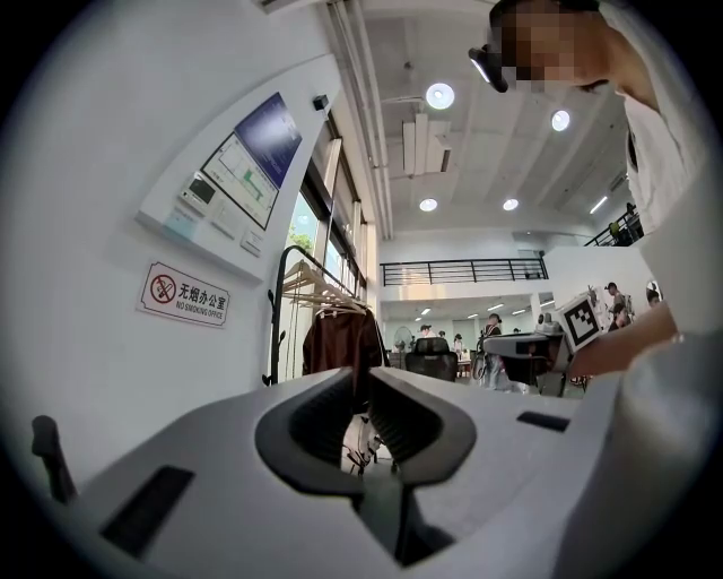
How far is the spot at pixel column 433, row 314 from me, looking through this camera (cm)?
Approximately 562.9 centimeters
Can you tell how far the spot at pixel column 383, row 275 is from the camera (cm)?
Approximately 582.5 centimeters
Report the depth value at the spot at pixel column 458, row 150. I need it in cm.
Approximately 326.9 centimeters
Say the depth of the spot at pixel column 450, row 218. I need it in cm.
Approximately 549.3 centimeters
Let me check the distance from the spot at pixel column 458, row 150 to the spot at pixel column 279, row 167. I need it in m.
Approximately 4.779 meters
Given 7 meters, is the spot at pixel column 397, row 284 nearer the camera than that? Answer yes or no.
Yes
